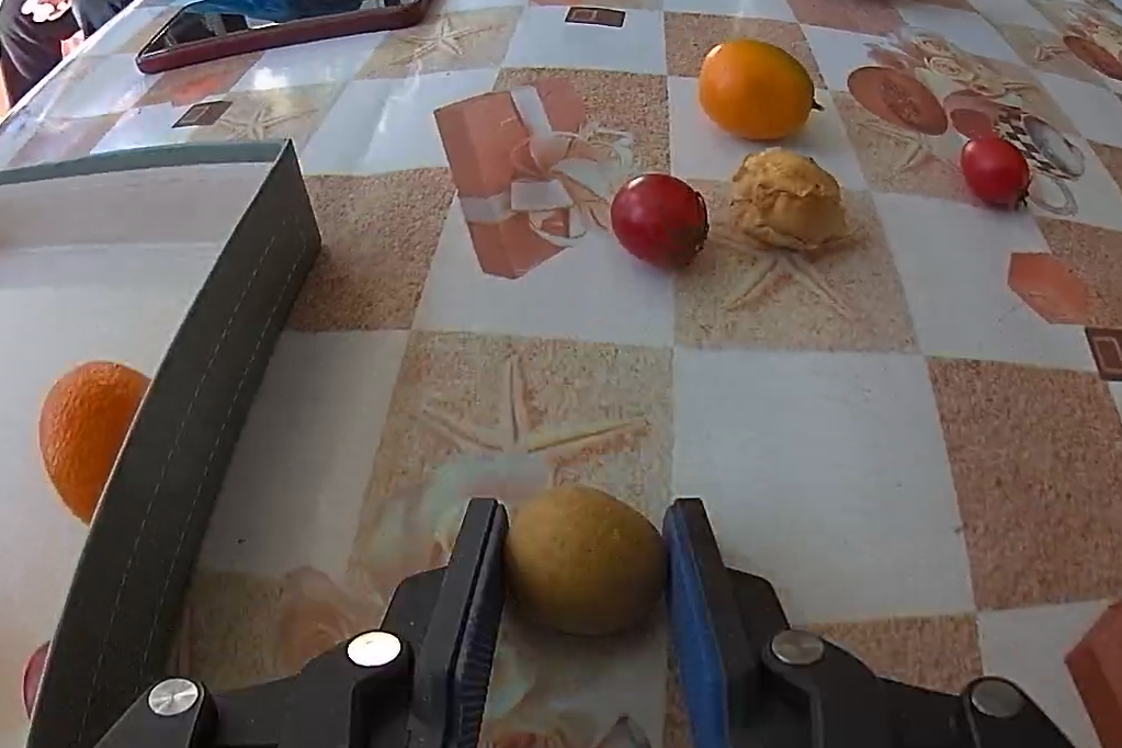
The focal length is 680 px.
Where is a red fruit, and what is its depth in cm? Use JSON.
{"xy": [656, 216], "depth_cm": 16.2}
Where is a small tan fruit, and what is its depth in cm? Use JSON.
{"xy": [584, 557], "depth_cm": 10.4}
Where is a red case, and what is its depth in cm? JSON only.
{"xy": [394, 18], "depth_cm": 27.3}
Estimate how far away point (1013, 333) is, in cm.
15.8
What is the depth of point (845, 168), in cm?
20.1
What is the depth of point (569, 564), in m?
0.10
